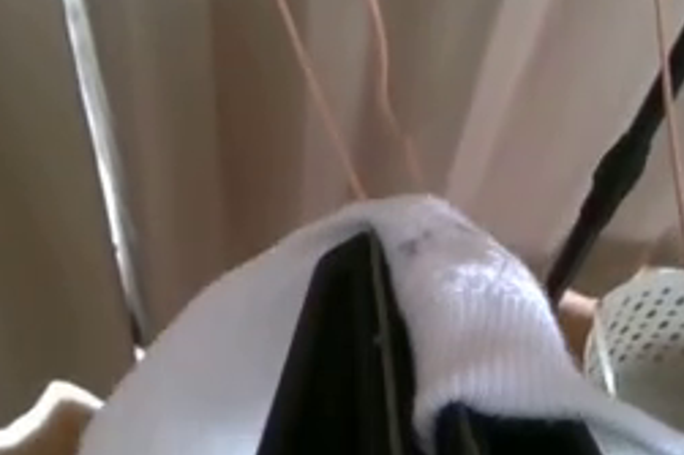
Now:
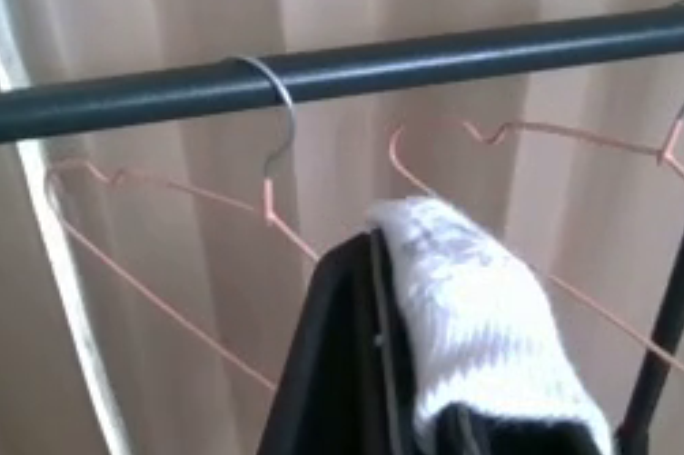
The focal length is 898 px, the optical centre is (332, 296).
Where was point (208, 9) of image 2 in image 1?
out of view
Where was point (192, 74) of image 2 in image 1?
out of view
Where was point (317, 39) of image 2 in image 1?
out of view
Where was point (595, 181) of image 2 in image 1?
out of view
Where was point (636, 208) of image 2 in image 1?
out of view
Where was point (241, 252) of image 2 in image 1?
out of view
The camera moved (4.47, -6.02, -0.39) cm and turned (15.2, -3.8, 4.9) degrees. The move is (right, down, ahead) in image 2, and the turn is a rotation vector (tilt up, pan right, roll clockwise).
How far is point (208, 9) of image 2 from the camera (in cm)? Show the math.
Match in image 1: out of view, so can't triangulate
Depth by eye ≈ 65.6 cm
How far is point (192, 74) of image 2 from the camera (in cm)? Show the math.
Match in image 1: out of view, so can't triangulate
Depth by eye ≈ 37.9 cm
